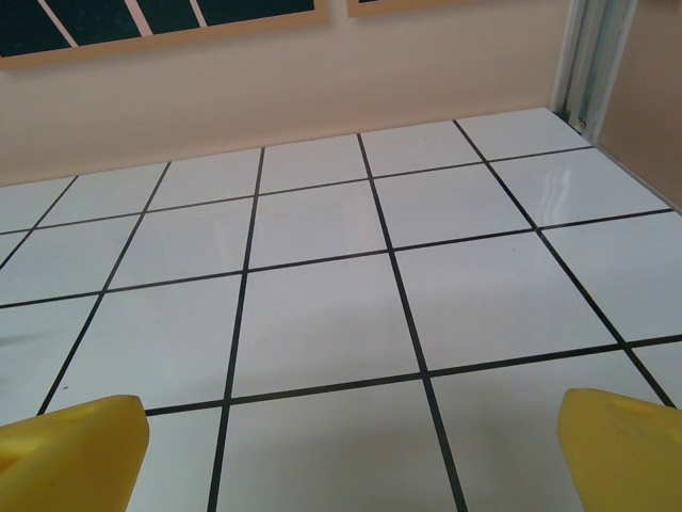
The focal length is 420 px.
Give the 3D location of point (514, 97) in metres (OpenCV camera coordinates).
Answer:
(0.187, -0.176, 0.451)

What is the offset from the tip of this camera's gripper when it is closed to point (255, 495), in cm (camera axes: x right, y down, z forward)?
(-3.8, 6.3, 8.1)

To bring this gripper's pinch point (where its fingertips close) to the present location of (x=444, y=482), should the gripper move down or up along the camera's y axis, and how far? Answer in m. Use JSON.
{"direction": "down", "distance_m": 0.056}

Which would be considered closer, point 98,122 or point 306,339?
point 306,339

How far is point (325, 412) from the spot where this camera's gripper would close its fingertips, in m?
0.114

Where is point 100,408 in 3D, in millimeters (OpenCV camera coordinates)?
(-47, 29, 82)

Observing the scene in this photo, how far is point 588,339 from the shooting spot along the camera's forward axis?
0.214m

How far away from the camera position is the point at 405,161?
38.2 cm

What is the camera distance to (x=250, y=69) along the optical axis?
42.3 cm

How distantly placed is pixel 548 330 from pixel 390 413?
0.097 metres

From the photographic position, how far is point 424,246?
0.940ft

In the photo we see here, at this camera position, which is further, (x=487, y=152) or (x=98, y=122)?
(x=98, y=122)

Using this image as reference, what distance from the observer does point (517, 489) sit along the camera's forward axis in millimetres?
165

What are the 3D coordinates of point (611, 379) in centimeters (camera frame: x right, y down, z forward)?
(12.7, 5.6, 19.5)

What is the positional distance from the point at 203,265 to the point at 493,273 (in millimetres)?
197

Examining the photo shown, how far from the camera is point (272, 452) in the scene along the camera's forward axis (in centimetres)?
18.8

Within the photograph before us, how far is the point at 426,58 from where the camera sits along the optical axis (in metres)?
0.426

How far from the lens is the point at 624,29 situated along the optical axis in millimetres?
371

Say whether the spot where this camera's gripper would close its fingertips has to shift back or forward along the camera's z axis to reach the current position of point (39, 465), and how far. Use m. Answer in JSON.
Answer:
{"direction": "back", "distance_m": 0.029}

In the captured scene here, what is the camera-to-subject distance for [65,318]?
0.895 feet

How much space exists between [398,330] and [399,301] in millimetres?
22

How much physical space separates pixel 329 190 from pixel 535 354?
0.691 feet

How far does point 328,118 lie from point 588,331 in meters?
0.335

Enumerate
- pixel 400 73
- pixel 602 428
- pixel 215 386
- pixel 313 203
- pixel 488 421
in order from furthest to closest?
pixel 400 73 → pixel 313 203 → pixel 215 386 → pixel 488 421 → pixel 602 428

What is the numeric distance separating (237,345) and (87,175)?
0.322 m

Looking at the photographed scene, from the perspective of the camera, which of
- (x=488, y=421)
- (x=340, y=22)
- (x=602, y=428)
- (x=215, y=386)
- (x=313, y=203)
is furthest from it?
(x=340, y=22)

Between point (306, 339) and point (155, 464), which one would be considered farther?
point (306, 339)
